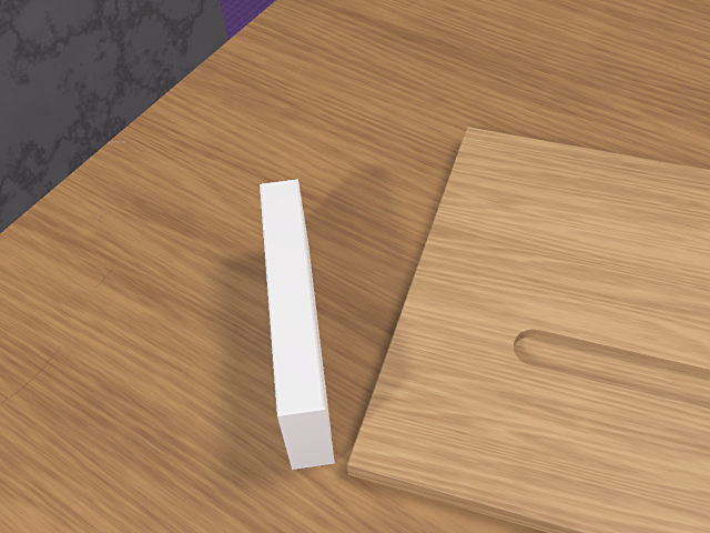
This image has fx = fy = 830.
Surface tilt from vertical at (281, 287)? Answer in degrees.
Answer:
Approx. 90 degrees
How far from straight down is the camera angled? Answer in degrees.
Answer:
Approx. 38 degrees
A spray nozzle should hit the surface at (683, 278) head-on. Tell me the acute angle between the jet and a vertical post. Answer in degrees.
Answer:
Approx. 0 degrees
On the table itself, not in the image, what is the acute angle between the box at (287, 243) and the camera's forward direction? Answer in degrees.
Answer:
Approx. 3 degrees
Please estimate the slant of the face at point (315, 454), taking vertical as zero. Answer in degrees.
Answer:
Approx. 0 degrees
